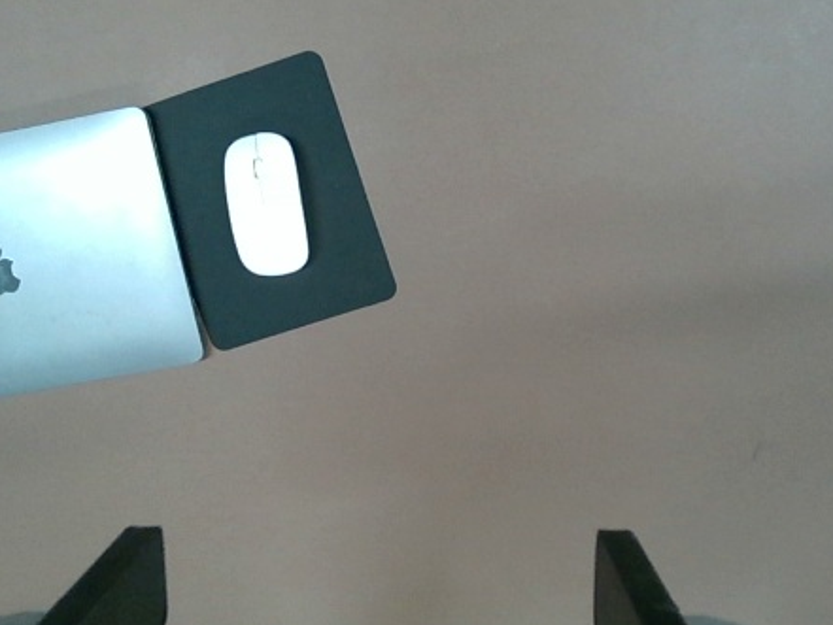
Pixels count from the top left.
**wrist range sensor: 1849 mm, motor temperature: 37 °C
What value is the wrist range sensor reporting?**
1849 mm

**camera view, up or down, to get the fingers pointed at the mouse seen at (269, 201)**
Up.

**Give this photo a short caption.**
Laptop and mouse on a desk

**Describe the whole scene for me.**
On the left, part of a silver laptop with an apple logo lies next to a dark pad holding a white mouse. The rest of the beige-brown surface is mostly bare. Two dark gripper fingers reach in from the bottom of the view.

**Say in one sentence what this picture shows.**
A closed silver laptop sits beside a white computer mouse on a dark mouse pad, on a plain brownish surface, with two dark gripper fingers at the bottom edge.

